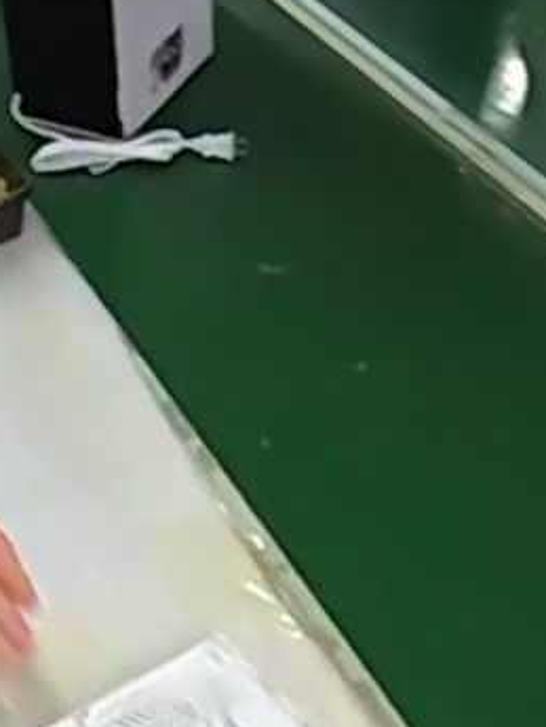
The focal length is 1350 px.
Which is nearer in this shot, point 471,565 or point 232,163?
point 471,565

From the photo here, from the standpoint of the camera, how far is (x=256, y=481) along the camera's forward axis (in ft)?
3.541

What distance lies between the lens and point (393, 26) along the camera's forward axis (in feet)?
6.835

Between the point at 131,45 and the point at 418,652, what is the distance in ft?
2.296

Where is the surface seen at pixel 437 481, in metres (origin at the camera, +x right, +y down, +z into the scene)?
(0.127, 0.092, 1.080)

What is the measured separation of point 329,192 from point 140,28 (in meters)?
0.275

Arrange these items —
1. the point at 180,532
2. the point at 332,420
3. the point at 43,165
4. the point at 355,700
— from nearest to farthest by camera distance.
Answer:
the point at 355,700 → the point at 180,532 → the point at 332,420 → the point at 43,165

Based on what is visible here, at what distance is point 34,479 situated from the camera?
1.108 meters

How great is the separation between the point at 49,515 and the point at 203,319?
262 millimetres

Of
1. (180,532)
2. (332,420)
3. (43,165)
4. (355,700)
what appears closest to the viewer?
(355,700)

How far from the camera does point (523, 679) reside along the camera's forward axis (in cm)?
105.9

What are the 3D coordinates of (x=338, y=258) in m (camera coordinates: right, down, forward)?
(0.060, -0.099, 1.284)

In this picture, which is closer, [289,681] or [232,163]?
[289,681]

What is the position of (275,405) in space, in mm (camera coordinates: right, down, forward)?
(1, 35, 1144)

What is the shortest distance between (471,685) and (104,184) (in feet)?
2.120

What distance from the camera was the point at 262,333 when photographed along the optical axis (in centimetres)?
122.3

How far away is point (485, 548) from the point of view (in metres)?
1.074

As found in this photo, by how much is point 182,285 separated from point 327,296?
0.148 meters

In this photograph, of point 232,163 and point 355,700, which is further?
point 232,163

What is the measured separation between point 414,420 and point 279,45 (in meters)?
0.563

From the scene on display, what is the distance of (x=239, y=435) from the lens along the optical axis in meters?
1.113

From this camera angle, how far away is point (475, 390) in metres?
1.105

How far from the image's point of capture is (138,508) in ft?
3.434
